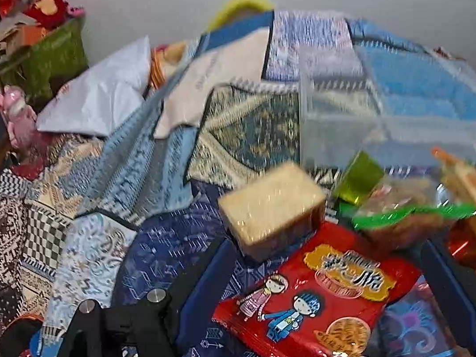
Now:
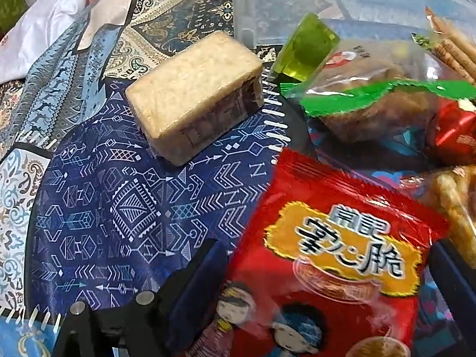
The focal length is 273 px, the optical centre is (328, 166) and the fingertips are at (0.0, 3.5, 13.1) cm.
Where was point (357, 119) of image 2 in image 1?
[390, 233]
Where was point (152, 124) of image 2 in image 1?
[245, 233]
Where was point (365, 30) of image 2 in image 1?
[403, 152]
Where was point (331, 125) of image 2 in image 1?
[372, 236]
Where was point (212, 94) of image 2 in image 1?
[291, 217]
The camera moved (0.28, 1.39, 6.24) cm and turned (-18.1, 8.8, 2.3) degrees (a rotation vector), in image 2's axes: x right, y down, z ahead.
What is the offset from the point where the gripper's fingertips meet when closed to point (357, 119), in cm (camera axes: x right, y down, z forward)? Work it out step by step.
Match in image 1: (390, 233)
Lens distortion: too large to triangulate
Estimated depth ≈ 12.9 cm
Right of the camera = (x - centre x) * depth / focal length = (357 - 328) * 12.9 / 273 = 1.4 cm
Down from the camera = (y - centre y) * depth / focal length = (119 - 166) * 12.9 / 273 = -2.2 cm
From the fingertips = (right, down, depth) - fingertips = (1.4, -2.2, 12.9) - (0.0, 3.5, 13.1) = (1.4, -5.7, -0.2) cm
Between the fingers? no
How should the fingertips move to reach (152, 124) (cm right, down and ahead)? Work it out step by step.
Match in image 1: (245, 233)
Lens distortion: too large to triangulate
Estimated depth ≈ 11.4 cm
Right of the camera ≈ -8.8 cm
Down from the camera ≈ -2.1 cm
From the fingertips = (right, down, depth) - fingertips = (-8.8, -2.1, 11.4) - (0.0, 3.5, 13.1) = (-8.8, -5.6, -1.7) cm
Between the fingers? no
